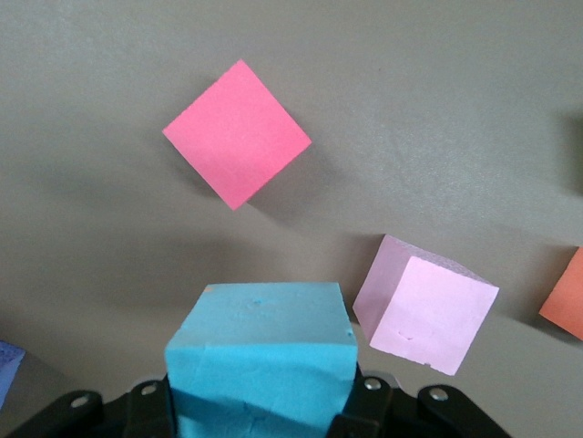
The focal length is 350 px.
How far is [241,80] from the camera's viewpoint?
19.0cm

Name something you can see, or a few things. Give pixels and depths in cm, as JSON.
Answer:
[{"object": "light blue cube", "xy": [260, 365], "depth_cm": 11.3}]

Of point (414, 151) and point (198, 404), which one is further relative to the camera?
point (414, 151)

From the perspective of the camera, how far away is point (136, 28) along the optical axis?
0.781 feet

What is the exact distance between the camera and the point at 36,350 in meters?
0.274

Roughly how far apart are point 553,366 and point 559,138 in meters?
0.182

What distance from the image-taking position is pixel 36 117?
0.245m

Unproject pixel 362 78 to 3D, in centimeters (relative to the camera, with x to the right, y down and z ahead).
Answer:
(4.8, -9.9, 24.7)

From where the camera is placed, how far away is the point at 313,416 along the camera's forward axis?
0.385 ft

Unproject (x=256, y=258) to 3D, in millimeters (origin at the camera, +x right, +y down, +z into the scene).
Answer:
(-28, 29, 266)

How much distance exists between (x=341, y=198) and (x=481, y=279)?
0.107 meters

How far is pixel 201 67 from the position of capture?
0.243 m

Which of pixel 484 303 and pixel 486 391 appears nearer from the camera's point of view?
pixel 484 303

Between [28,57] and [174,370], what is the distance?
24.8 cm

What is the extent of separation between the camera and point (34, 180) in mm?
252

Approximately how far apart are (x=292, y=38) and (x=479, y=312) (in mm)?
216

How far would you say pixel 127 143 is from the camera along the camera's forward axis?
0.250 m

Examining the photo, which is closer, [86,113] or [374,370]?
[86,113]
